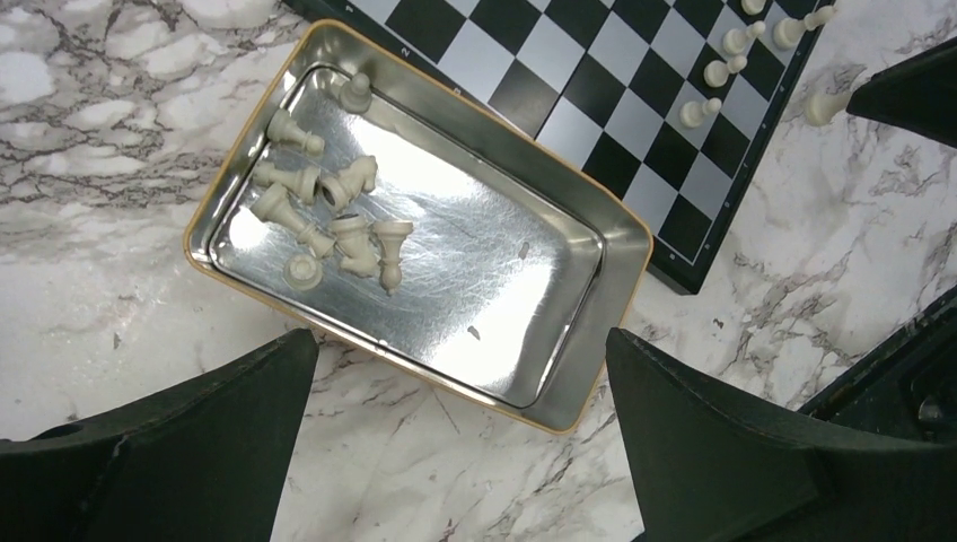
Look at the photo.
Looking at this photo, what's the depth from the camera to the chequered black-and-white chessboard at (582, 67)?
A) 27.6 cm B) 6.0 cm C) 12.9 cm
A)

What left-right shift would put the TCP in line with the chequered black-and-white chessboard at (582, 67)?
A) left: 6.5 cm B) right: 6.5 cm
B)

